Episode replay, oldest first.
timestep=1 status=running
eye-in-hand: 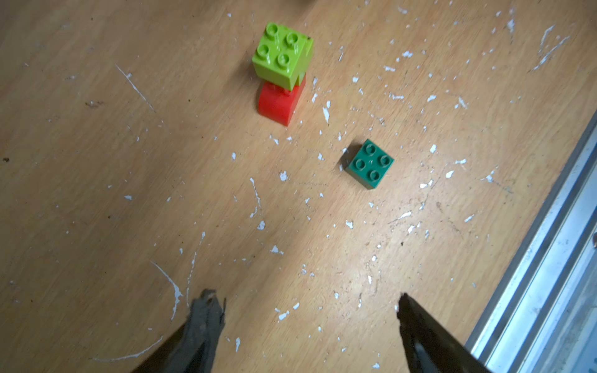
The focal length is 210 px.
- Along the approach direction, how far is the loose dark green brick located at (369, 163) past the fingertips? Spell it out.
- twelve centimetres
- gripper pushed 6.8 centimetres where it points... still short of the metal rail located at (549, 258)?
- yes
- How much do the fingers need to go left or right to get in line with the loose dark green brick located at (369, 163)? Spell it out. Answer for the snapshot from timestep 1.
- right six centimetres
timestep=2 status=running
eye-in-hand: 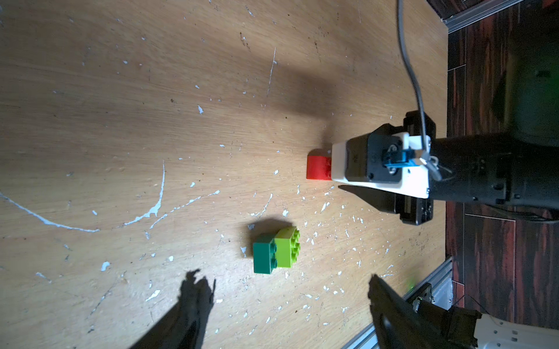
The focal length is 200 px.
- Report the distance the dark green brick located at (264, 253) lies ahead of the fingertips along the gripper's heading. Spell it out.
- nine centimetres
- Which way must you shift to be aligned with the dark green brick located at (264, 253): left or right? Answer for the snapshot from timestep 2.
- left
